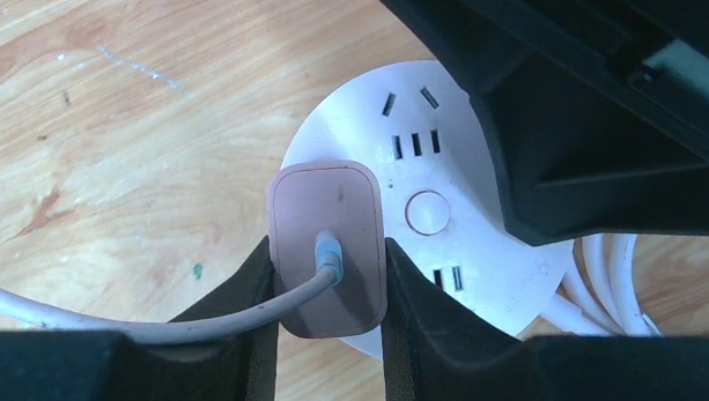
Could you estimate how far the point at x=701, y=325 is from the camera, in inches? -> 7.7 in from the camera.
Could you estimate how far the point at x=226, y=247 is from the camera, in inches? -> 7.7 in from the camera.
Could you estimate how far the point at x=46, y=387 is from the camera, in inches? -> 1.3 in from the camera.
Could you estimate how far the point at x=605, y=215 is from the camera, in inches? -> 5.1 in from the camera.
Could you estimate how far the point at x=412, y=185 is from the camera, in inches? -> 6.5 in from the camera.
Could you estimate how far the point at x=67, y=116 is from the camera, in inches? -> 7.7 in from the camera.
